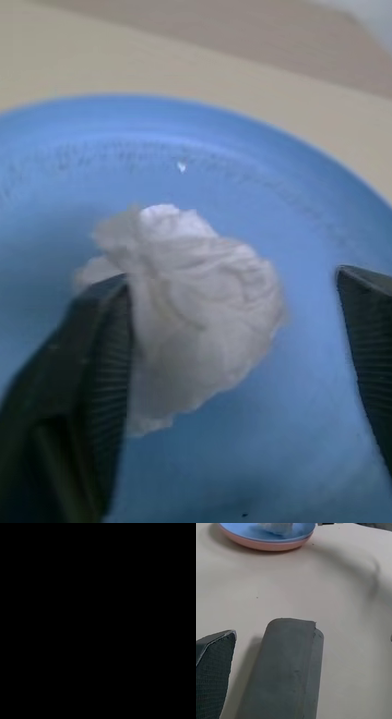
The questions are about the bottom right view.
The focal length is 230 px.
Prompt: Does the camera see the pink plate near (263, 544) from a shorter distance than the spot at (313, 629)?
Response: No

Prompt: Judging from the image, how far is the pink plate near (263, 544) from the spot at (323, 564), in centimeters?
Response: 10.9 cm

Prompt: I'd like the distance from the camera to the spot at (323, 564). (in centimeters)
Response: 39.8 cm

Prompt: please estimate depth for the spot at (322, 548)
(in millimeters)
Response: 446 mm

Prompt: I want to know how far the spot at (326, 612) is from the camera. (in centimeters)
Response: 30.2 cm

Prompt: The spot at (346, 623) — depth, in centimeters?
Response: 29.1 cm

